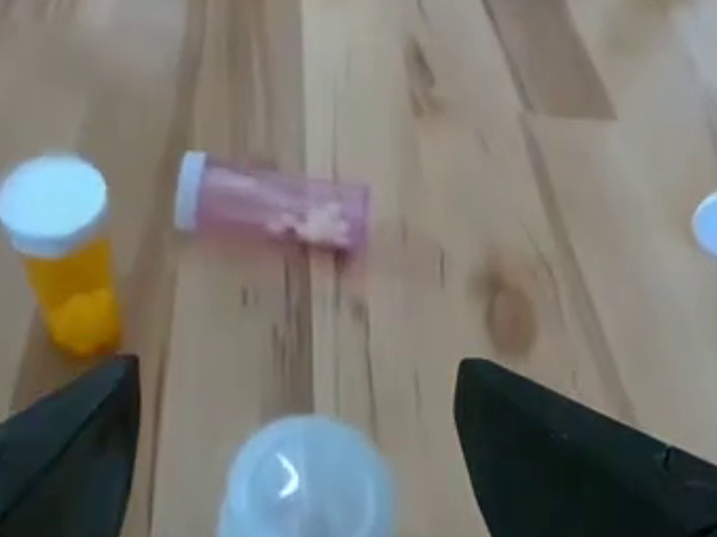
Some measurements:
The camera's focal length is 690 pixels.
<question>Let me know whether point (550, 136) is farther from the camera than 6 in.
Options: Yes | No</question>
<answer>Yes</answer>
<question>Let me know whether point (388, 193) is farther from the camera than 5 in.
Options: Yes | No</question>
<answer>Yes</answer>
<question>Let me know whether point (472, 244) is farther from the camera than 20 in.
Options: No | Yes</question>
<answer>No</answer>
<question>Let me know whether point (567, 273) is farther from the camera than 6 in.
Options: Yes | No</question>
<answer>Yes</answer>
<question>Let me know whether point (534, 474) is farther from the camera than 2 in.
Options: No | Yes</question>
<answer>Yes</answer>
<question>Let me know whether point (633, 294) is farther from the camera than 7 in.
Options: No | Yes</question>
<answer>Yes</answer>
